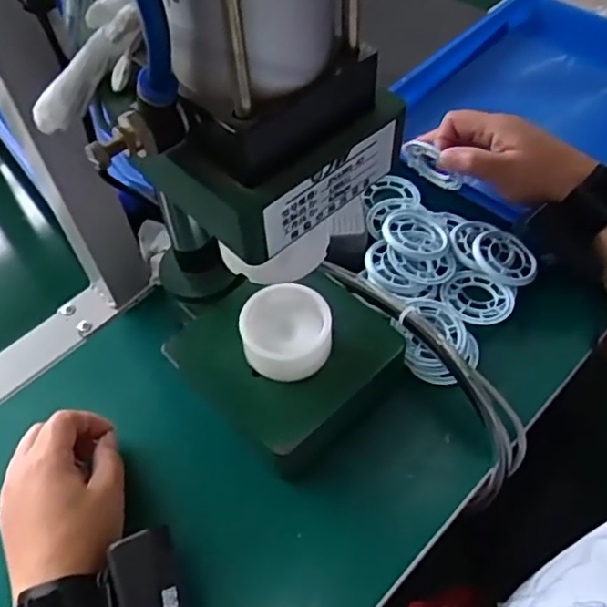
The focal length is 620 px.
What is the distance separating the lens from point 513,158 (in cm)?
47.7

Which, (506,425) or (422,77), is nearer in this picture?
(506,425)

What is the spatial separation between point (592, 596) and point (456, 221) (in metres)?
0.33

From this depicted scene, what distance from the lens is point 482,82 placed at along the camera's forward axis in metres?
0.75

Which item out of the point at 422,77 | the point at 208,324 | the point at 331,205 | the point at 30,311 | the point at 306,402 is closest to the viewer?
the point at 331,205

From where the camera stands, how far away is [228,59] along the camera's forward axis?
0.22 m

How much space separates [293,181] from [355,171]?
1.49 inches

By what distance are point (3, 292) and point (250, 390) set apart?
582mm

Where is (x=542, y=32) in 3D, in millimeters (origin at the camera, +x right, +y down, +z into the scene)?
(291, -330, 751)

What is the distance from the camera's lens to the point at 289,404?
1.350ft

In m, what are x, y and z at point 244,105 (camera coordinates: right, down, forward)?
(-0.021, -0.072, 0.225)

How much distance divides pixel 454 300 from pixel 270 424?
0.19 meters

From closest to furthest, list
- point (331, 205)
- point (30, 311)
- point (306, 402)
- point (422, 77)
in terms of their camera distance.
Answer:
1. point (331, 205)
2. point (306, 402)
3. point (422, 77)
4. point (30, 311)

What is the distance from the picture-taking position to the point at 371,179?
0.28m

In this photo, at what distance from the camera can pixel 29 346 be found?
0.50 metres

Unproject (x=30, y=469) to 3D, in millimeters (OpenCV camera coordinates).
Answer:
(-162, 99, 367)

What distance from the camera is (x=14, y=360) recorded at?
491mm

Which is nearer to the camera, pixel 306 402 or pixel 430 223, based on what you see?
pixel 306 402

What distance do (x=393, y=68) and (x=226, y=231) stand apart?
29.41 inches

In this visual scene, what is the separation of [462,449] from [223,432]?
6.91 inches

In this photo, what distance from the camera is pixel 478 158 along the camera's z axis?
1.570 feet

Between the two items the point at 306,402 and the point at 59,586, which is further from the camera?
the point at 306,402

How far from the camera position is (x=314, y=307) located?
0.42 m
